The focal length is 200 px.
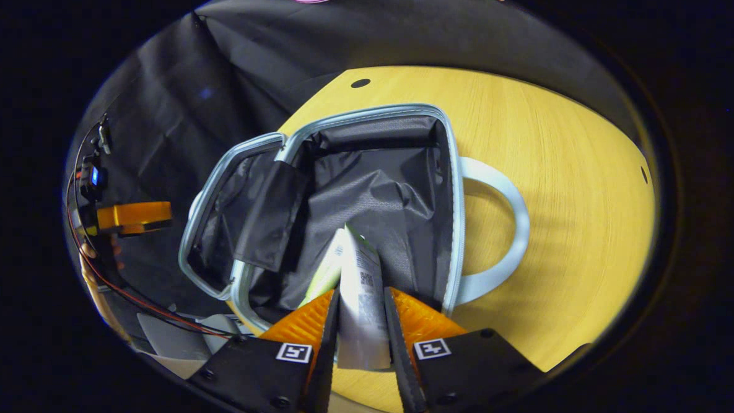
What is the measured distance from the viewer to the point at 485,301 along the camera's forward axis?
0.601ft

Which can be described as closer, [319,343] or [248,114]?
[319,343]

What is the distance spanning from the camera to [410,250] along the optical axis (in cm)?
21.7

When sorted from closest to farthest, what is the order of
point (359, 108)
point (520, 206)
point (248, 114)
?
1. point (520, 206)
2. point (359, 108)
3. point (248, 114)

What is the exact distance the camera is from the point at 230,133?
0.64 metres

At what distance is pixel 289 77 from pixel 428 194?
829 millimetres

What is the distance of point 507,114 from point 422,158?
24.5cm

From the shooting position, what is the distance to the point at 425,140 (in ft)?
0.87

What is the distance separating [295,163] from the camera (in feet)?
0.99

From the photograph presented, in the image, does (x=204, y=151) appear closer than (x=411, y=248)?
No

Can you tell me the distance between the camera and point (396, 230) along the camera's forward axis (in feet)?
0.78

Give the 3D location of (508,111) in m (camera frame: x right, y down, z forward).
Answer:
(0.297, -0.224, 0.287)

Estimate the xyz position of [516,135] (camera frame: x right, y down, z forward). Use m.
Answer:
(0.273, -0.146, 0.262)

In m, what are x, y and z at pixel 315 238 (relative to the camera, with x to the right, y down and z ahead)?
(-0.072, 0.051, 0.269)

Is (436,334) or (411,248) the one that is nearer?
(436,334)

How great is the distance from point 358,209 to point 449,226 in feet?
0.43

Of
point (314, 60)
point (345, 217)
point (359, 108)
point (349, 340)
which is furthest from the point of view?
point (314, 60)

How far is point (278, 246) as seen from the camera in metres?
0.24

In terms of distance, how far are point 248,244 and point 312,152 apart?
0.671 feet

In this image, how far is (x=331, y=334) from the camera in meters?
0.08

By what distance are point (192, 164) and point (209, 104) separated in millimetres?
284

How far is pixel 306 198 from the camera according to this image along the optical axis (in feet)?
0.99

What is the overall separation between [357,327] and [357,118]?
300 millimetres
